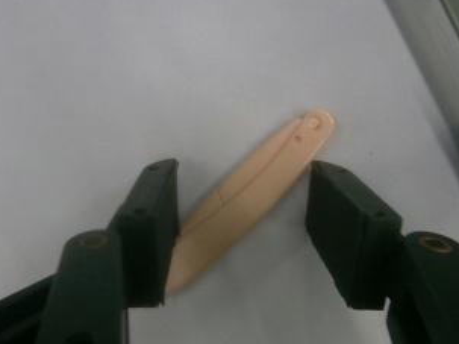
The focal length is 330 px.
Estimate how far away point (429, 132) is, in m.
0.109
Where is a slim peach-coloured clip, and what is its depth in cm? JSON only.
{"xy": [241, 200], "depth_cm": 10.3}
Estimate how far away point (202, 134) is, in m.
0.110
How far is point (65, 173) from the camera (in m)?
0.111
